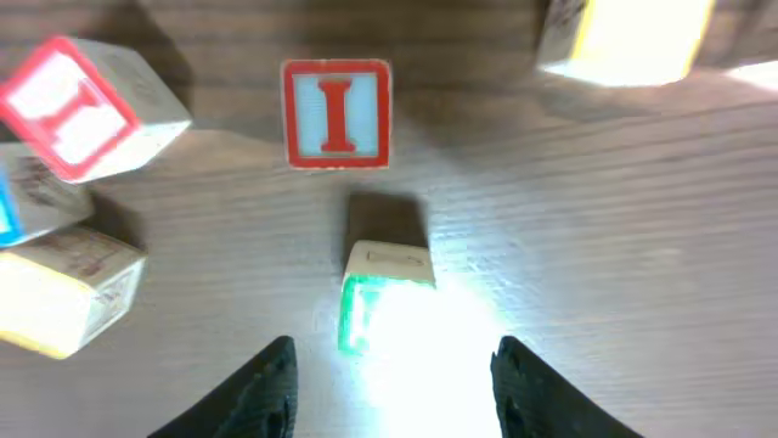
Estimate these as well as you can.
how far left-right is the green cube at (379, 298) relative to the hand
In mm, please. Answer in a sentence. The left/right gap between the gripper fingers and the green cube at (379, 298) measures 3 mm to the left.
Robot, how far forward along the tool axis is the green cube at (379, 298) from your fingertips? In mm, please. Answer in a sentence. Counting only the direction the gripper points, the green cube at (379, 298) is ahead of the jaw tips by 31 mm.
